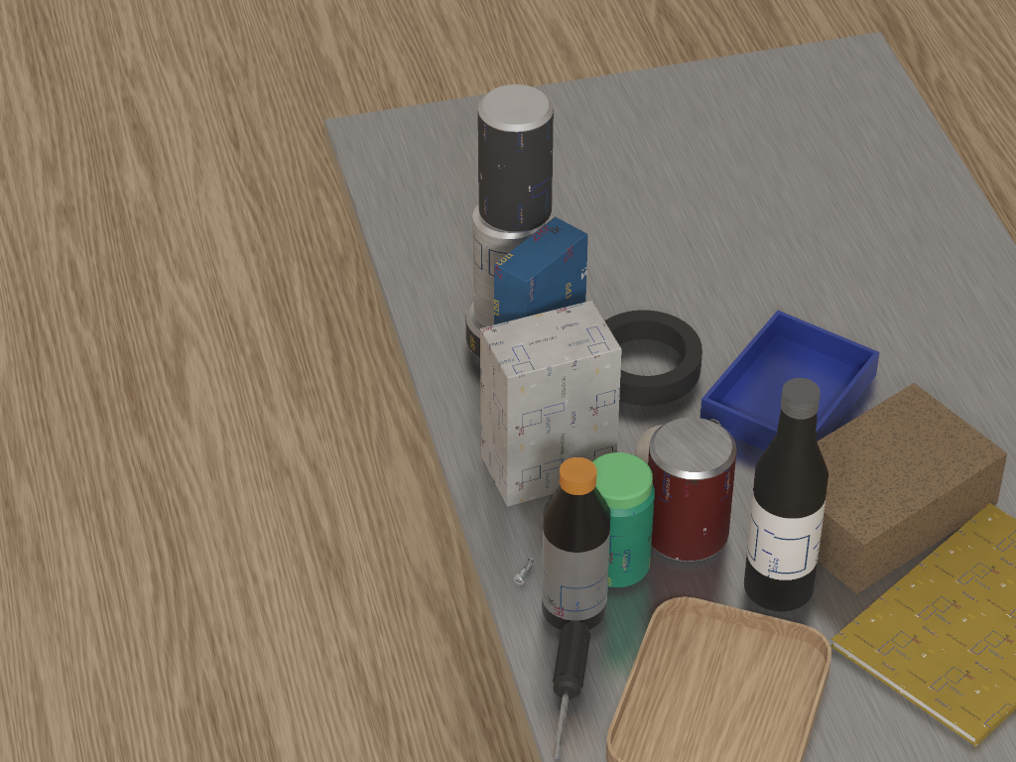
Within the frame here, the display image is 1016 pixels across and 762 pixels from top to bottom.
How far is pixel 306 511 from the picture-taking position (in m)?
3.10

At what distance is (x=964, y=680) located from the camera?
2.02 meters

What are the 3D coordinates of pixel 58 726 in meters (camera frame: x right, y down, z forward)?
(-0.524, 0.402, 2.855)

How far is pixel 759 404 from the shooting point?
226.2 centimetres

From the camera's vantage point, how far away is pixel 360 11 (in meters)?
3.90

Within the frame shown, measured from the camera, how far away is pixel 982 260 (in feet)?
7.92

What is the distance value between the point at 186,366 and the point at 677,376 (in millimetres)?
1195

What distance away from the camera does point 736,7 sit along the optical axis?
390.4 cm

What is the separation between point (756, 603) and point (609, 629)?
0.13 m

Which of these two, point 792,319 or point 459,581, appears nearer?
point 792,319

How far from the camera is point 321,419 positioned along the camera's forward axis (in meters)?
3.23

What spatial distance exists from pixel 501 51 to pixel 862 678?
1.97 m

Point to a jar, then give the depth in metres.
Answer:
(627, 515), 2.035 metres

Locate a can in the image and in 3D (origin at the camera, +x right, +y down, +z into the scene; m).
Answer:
(692, 487), at (0.154, 0.089, 2.056)

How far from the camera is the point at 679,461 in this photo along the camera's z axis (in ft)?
6.75

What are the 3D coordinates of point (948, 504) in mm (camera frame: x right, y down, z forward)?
(379, 106, 2112)

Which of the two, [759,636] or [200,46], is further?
[200,46]

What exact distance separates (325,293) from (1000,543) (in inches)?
57.96

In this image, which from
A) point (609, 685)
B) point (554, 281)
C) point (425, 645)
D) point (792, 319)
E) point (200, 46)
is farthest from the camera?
point (200, 46)
